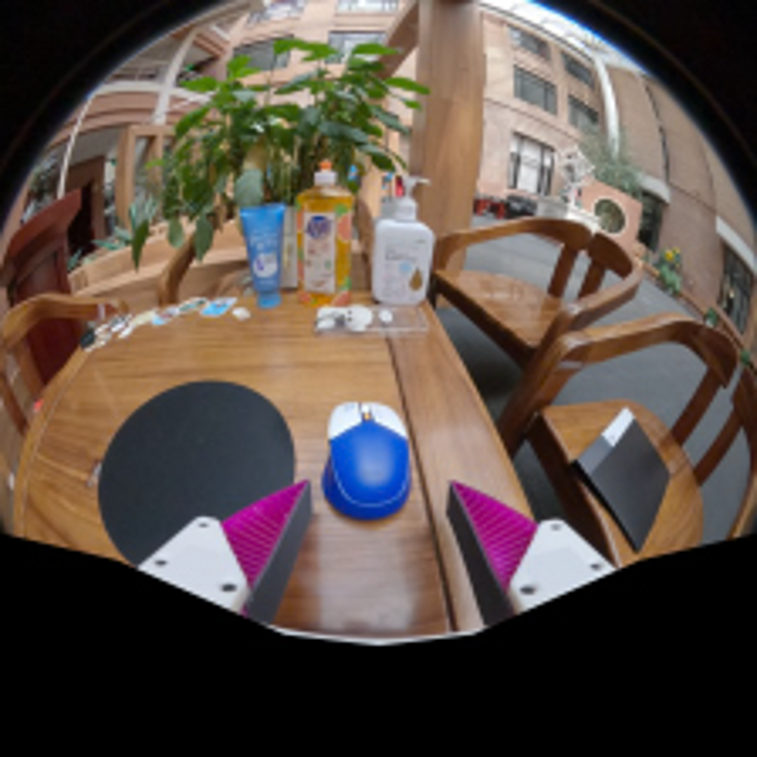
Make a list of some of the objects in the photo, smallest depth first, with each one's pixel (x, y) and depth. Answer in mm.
1. blue and white computer mouse: [366, 474]; 186 mm
2. round black mouse pad: [211, 451]; 221 mm
3. yellow liquid soap bottle: [326, 207]; 338 mm
4. blue squeeze tube: [261, 228]; 355 mm
5. white pump bottle: [403, 248]; 387 mm
6. clear plastic tray: [380, 319]; 393 mm
7. small sticker: [217, 305]; 433 mm
8. wooden chair: [518, 319]; 818 mm

